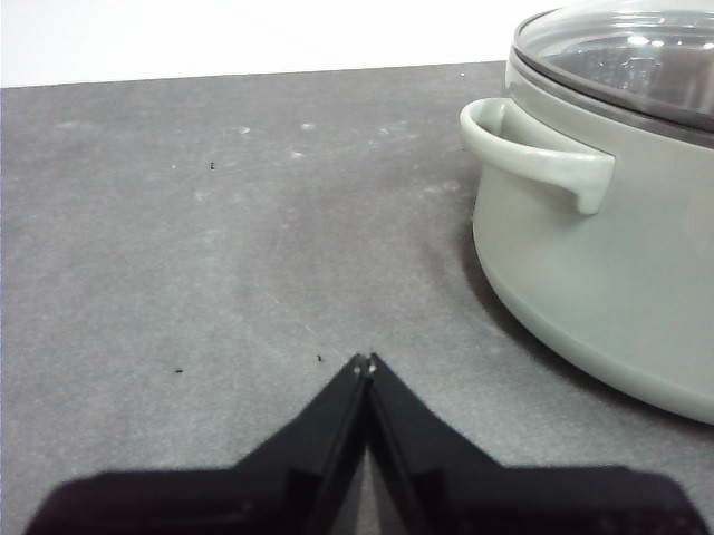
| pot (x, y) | (602,256) |
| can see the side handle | yes |
